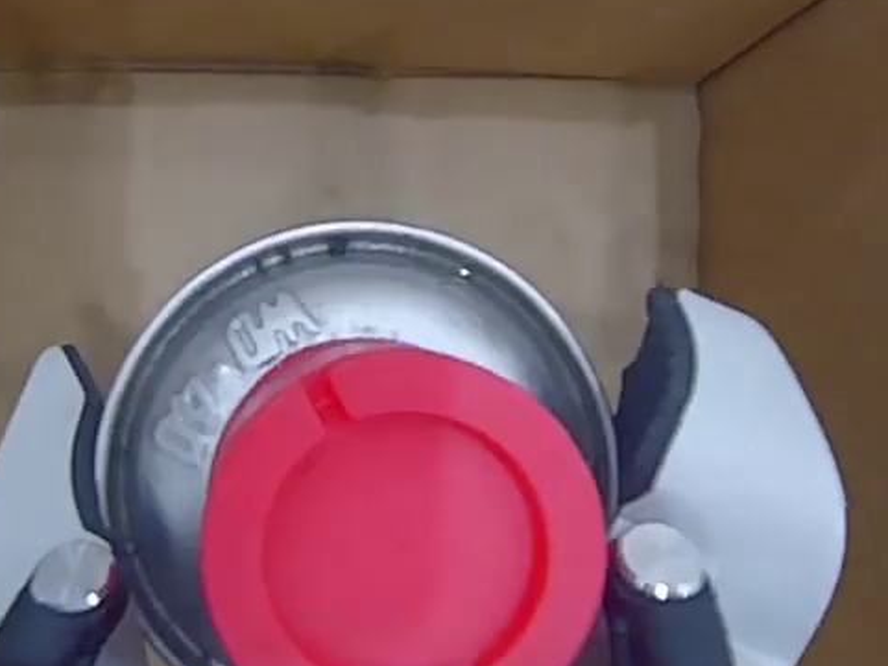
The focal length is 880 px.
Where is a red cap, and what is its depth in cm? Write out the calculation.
Location: (405, 523)
Endpoints: (208, 497), (596, 608)
Apparent span = √((596 - 208)² + (608 - 497)²) = 404 px
Real span ≈ 3.4 cm
Distance from the camera = focal length · real span / apparent span = 880 · 3.4 / 404 = 7.4 cm
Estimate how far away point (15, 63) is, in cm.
25.9
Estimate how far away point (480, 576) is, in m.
0.073
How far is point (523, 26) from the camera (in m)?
0.220
